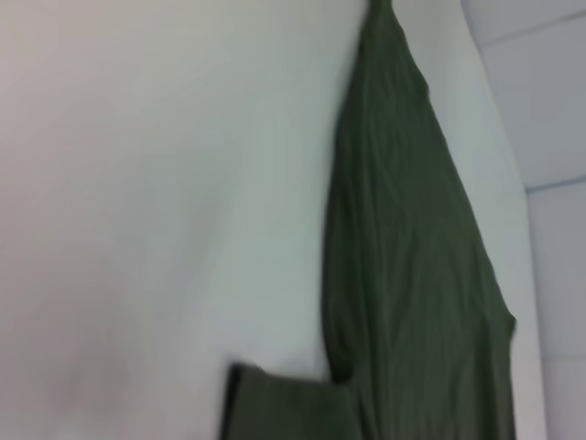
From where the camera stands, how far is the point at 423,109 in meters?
0.586

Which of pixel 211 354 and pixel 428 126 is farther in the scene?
pixel 428 126

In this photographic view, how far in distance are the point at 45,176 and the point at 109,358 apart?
6.2 cm

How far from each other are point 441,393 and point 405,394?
0.089m

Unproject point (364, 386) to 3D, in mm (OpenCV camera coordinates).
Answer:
(43, 89, 305)

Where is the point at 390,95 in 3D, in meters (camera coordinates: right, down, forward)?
(0.092, -0.114, 0.498)

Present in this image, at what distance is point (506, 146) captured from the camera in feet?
3.619

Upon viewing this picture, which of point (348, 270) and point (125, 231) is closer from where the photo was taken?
point (125, 231)

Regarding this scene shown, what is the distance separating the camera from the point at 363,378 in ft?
1.001

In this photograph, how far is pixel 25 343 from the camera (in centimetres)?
15.9

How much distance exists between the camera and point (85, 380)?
6.84 inches

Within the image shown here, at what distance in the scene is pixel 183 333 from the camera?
215mm

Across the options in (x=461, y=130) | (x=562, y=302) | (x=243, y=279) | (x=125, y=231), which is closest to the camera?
(x=125, y=231)

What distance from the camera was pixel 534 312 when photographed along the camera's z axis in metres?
1.030

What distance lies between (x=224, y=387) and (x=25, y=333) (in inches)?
3.69

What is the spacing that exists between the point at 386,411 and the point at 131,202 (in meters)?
0.202

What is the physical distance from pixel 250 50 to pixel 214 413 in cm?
18.7

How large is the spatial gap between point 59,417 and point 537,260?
1.122 metres

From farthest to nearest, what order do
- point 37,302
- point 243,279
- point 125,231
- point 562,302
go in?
1. point 562,302
2. point 243,279
3. point 125,231
4. point 37,302

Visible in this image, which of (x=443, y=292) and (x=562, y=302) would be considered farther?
(x=562, y=302)

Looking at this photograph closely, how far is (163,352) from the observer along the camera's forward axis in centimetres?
20.4

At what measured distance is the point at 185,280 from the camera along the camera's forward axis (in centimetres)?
22.2

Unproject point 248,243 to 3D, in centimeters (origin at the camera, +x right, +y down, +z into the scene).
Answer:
(-1.8, 0.9, 26.6)
